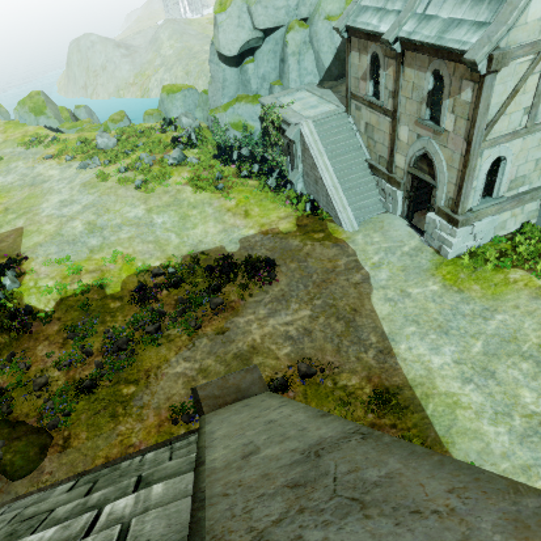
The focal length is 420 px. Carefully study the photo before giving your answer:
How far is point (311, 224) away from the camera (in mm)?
21612

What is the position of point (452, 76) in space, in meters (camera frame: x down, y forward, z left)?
(-6.54, 15.52, -6.05)

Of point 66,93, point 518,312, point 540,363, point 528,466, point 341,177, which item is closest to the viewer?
point 528,466

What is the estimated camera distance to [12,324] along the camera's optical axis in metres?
17.4

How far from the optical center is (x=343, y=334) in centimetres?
1588

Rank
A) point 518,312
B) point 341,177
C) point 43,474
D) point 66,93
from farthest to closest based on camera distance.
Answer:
point 66,93
point 341,177
point 518,312
point 43,474

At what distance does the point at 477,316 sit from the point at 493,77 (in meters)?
7.76

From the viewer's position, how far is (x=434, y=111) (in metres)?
18.4

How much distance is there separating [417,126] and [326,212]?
229 inches

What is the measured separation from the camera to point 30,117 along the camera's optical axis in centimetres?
3845

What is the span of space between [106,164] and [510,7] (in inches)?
914

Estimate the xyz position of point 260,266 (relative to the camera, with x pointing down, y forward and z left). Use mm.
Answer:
(-142, 19219, 580)

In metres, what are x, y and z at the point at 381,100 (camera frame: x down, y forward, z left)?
(-7.39, 19.53, -4.72)

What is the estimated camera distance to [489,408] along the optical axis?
13.0 metres

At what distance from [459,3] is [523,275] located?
9618 millimetres

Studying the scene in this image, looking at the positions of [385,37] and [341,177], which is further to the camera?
[341,177]

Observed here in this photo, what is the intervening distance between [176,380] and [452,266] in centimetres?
1184

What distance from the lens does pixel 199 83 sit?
202ft

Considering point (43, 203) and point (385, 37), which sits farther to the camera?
point (43, 203)

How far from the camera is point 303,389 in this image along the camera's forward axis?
14007 millimetres

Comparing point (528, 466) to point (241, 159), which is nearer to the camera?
point (528, 466)

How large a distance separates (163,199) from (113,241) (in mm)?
4041

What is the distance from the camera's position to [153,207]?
23464mm
